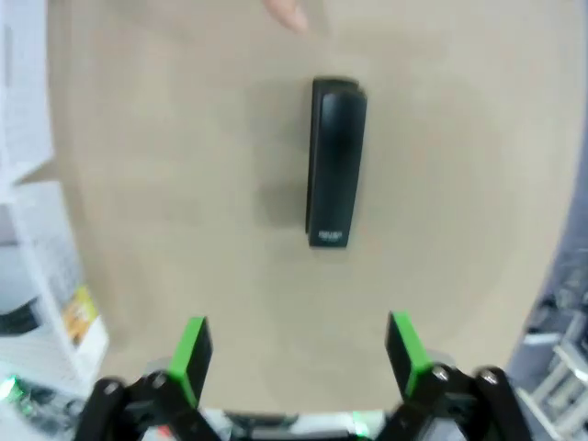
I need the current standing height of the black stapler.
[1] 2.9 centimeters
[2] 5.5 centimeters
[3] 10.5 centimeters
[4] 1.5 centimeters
[2] 5.5 centimeters
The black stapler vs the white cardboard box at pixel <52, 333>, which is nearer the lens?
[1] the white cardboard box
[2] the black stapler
[2] the black stapler
